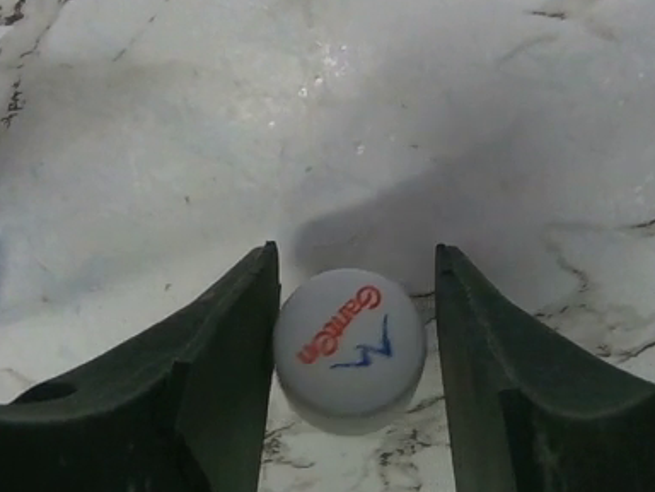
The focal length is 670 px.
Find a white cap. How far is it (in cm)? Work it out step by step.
Location: (352, 342)
Edge pixels: (350, 269), (350, 433)
Apparent size = 433 - 269 = 164 px
Physical size ≈ 3.2 cm
Depth = focal length × physical size / apparent size = 670 × 3.2 / 164 = 13.1 cm
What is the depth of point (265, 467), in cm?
17.5
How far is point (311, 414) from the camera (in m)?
0.130
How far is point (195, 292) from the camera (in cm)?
16.8
